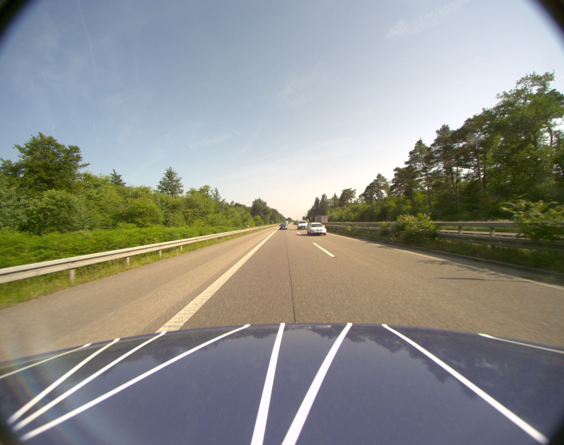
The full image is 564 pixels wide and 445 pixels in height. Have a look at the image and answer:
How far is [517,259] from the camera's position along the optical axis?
20.2 ft

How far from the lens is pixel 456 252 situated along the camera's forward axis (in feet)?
26.3

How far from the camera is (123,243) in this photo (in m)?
8.37

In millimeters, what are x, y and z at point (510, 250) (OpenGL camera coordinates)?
(7443, -848, -6476)

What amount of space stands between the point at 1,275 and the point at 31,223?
2703 centimetres

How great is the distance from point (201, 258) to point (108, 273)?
3.96 metres

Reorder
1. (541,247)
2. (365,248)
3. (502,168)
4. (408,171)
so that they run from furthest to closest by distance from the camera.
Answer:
(408,171)
(502,168)
(365,248)
(541,247)

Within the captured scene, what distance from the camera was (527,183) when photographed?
26.4 m

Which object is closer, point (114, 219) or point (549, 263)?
point (549, 263)

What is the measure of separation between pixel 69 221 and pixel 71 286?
28.5 m

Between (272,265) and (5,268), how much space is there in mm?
7118

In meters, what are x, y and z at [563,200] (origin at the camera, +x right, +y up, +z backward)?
(34.39, 3.01, -24.28)

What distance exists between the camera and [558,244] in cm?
550

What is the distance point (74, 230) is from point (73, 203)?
347cm

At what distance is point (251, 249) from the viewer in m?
12.6

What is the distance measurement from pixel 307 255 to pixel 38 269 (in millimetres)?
9341

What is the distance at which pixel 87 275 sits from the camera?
20.4ft

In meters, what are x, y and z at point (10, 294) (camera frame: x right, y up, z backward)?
(-5.92, -1.52, -4.30)

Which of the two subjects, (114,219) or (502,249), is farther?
(114,219)

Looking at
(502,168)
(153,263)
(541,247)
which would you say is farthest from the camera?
(502,168)

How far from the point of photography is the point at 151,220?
29174 millimetres

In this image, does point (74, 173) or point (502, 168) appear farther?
point (74, 173)

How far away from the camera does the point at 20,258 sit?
18.5 feet
